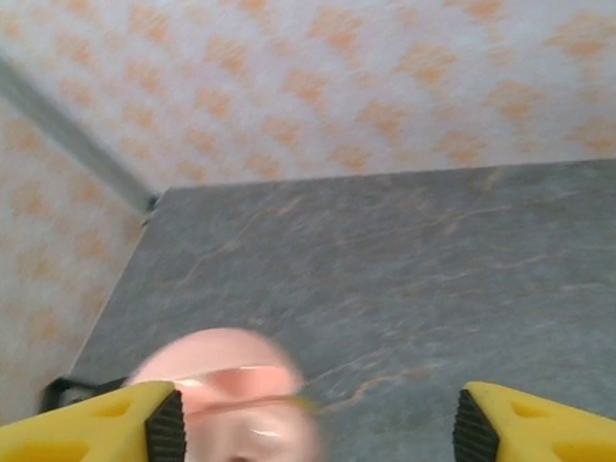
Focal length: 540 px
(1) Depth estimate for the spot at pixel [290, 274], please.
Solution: Roughly 67.2 centimetres from the viewpoint.
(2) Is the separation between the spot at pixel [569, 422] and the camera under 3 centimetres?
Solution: No
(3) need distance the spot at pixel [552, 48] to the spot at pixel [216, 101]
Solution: My estimate is 39.4 centimetres.
